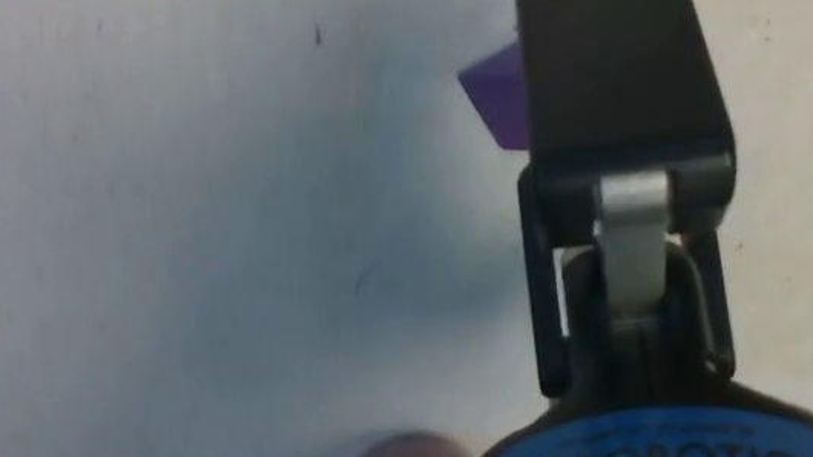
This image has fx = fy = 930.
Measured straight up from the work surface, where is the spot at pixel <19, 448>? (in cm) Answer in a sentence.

Its height is 0.0 cm.

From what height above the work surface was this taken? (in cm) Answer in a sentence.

The camera is at 24.5 cm.

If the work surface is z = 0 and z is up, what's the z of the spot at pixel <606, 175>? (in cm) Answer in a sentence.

Its height is 13.1 cm.

